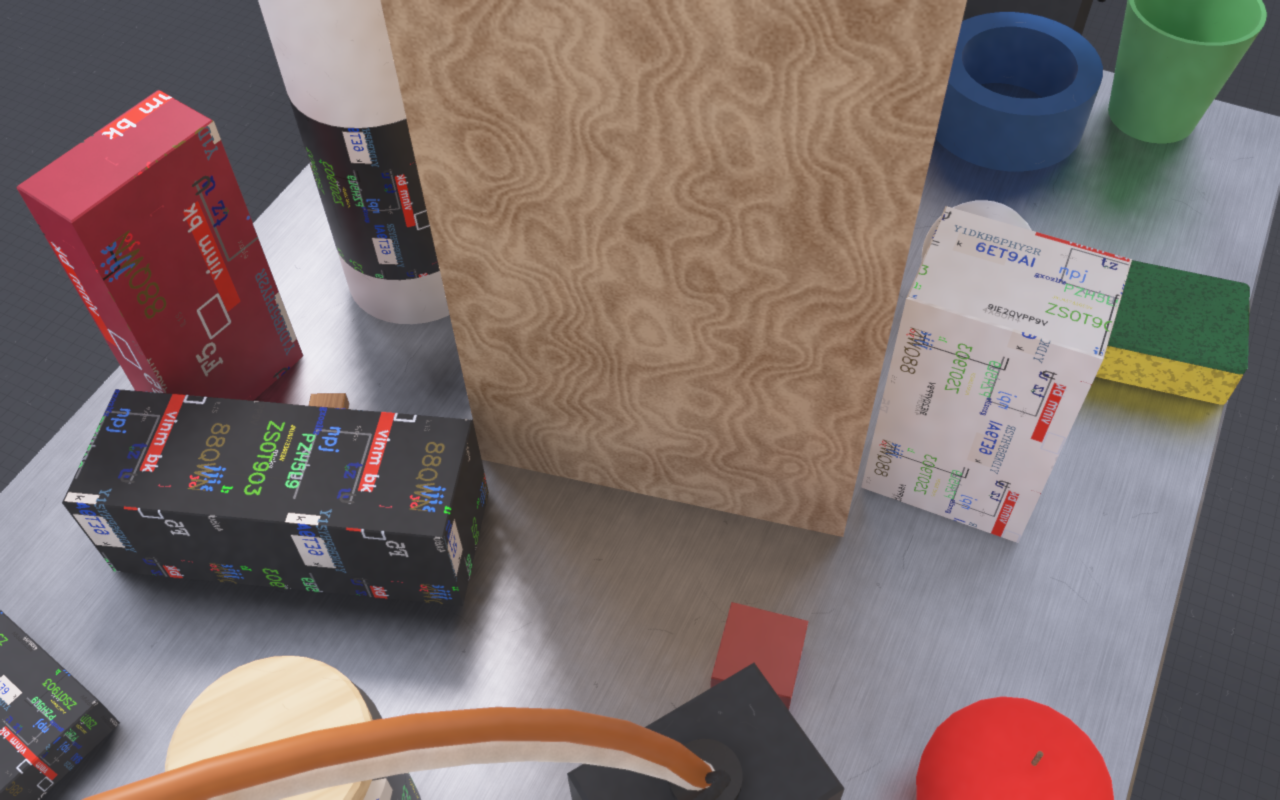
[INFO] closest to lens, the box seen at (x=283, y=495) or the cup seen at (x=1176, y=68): the box
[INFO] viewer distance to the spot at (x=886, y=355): 72 cm
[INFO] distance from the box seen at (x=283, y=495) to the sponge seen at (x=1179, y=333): 49 cm
